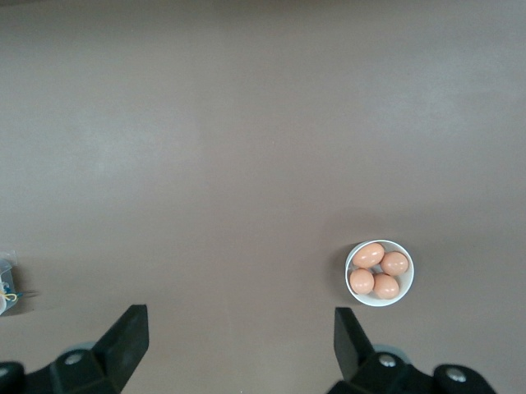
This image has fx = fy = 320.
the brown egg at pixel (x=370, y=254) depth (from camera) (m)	0.541
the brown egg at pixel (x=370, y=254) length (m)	0.055
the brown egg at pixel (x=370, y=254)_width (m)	0.036
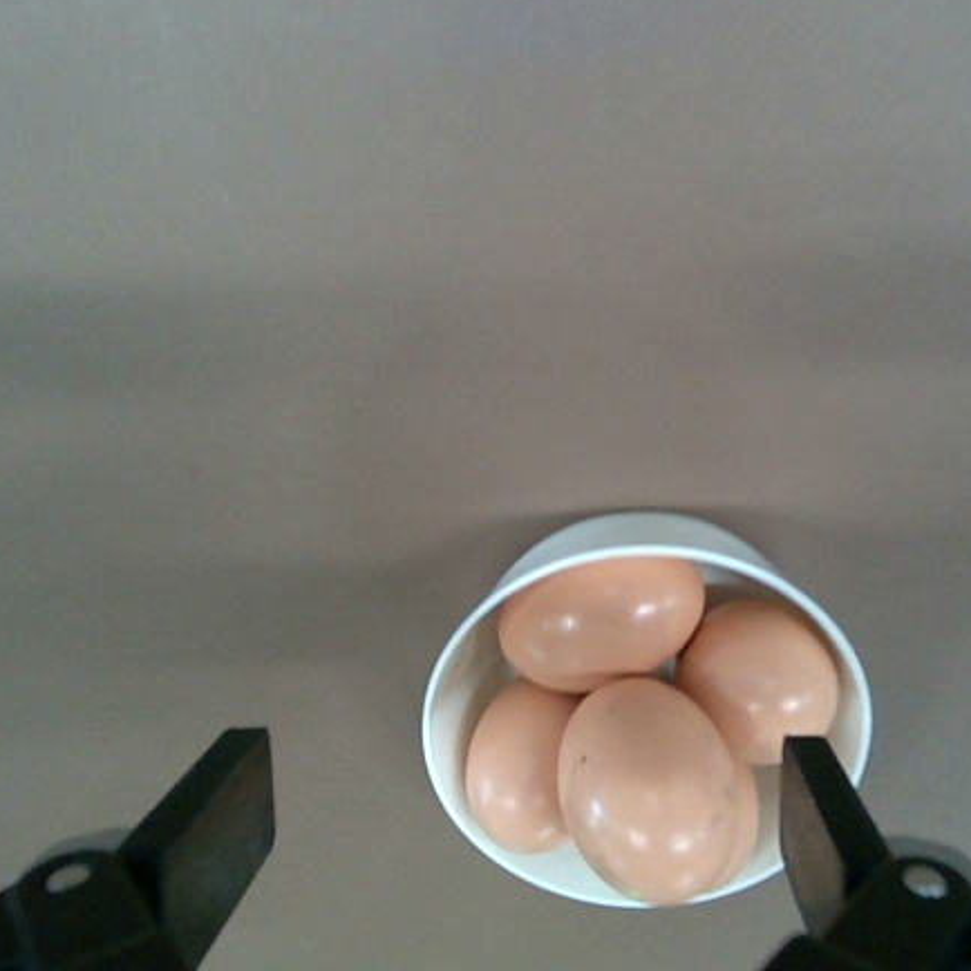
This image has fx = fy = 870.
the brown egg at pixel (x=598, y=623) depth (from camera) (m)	0.222
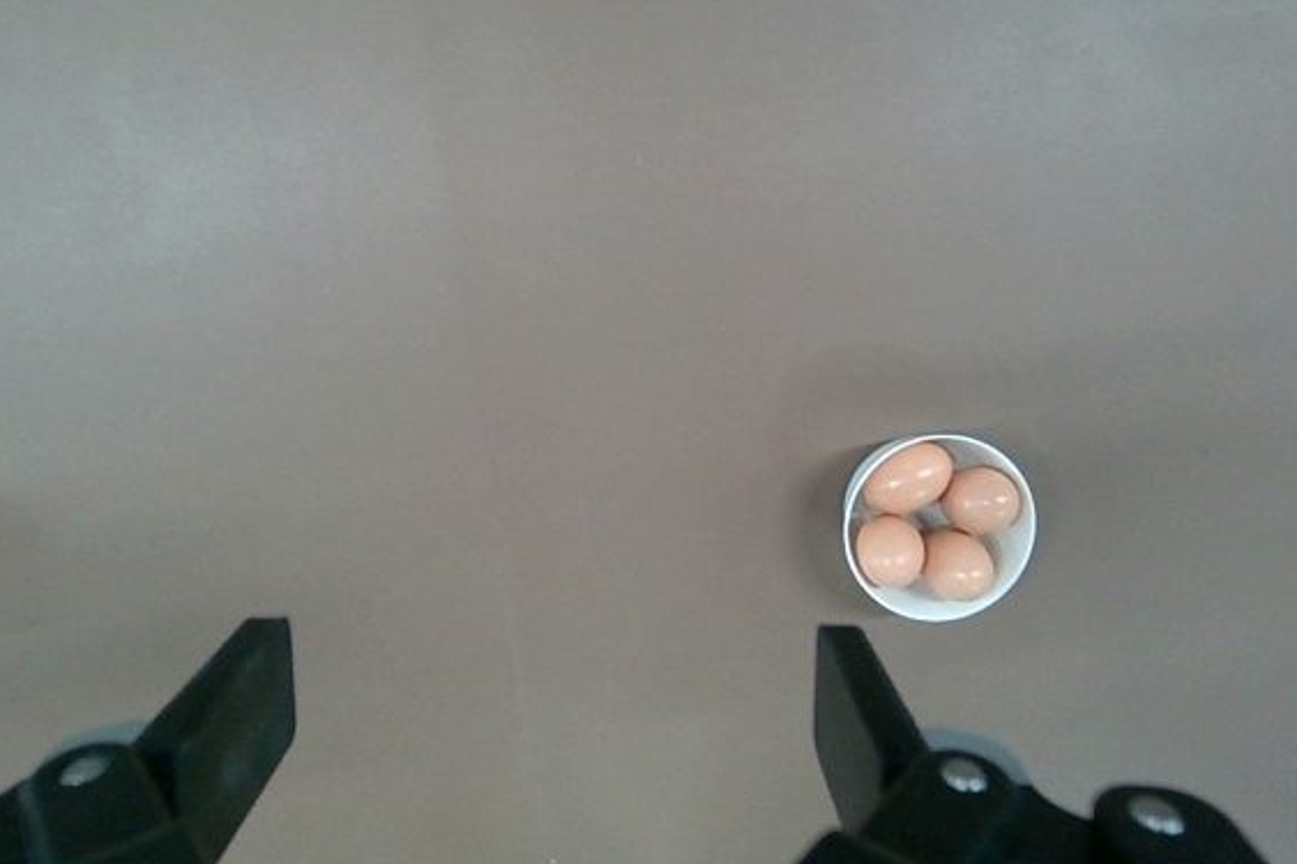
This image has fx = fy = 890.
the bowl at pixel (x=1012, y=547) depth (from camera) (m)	0.543
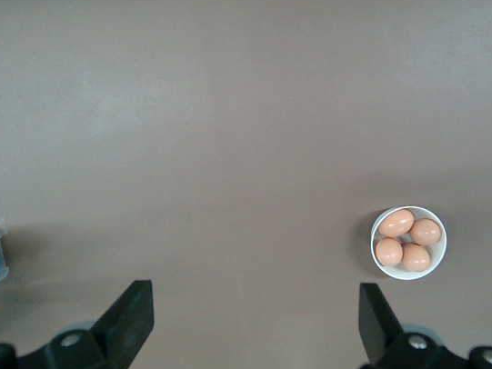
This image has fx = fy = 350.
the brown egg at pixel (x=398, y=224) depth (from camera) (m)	0.540
